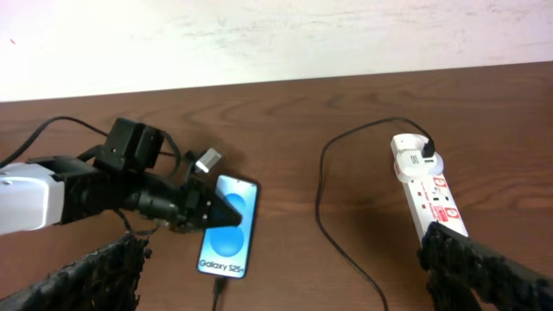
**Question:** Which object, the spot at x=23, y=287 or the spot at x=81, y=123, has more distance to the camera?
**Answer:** The spot at x=81, y=123.

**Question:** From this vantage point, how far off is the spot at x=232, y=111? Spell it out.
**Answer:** Sixty-five centimetres.

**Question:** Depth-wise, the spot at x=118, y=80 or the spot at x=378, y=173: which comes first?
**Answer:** The spot at x=378, y=173.

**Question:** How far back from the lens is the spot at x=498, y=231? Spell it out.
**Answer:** Forty-two centimetres.

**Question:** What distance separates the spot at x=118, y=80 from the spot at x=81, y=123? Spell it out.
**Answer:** Fourteen centimetres.

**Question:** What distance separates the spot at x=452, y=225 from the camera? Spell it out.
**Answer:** Forty-one centimetres.

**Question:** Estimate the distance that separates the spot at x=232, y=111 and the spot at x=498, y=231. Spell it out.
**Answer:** Fifty-four centimetres.

